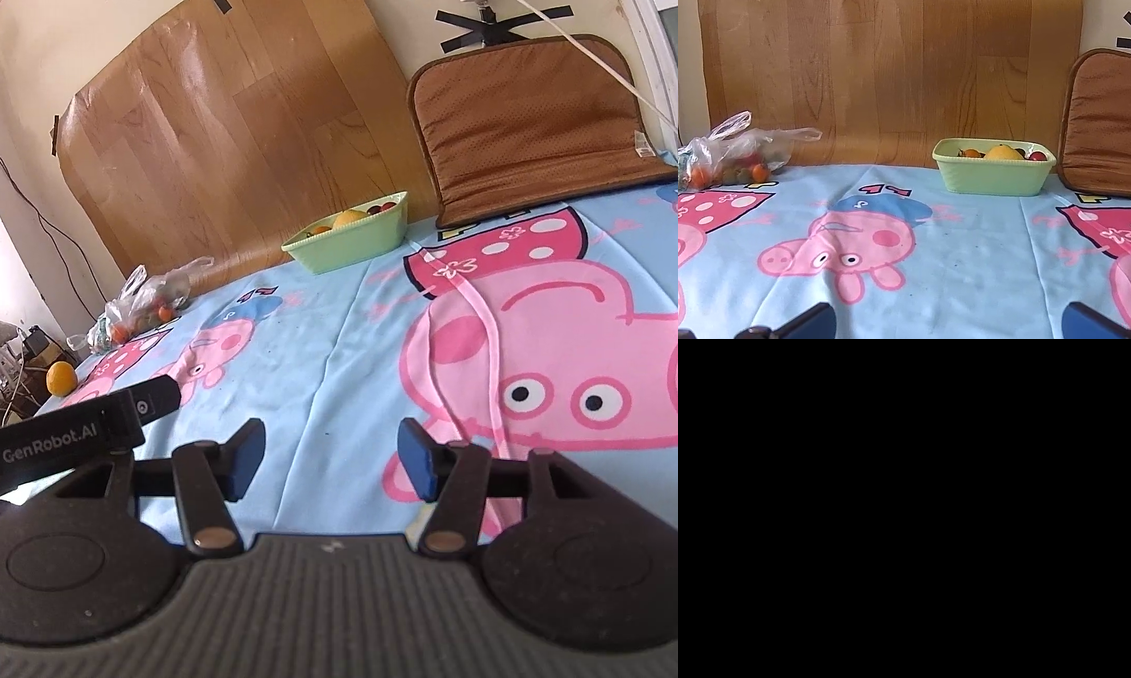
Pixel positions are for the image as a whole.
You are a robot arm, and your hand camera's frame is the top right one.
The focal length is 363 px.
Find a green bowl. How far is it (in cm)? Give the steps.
Pixel: (995, 175)
Opposite edges: (936, 163), (1050, 169)
Span in pixels = √((1050 - 936)² + (169 - 163)²) = 114 px
True span ≈ 15.5 cm
Distance = focal length · true span / span in pixels = 363 · 15.5 / 114 = 49.4 cm
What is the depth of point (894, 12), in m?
0.538
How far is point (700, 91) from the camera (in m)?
0.623
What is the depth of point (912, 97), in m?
0.615
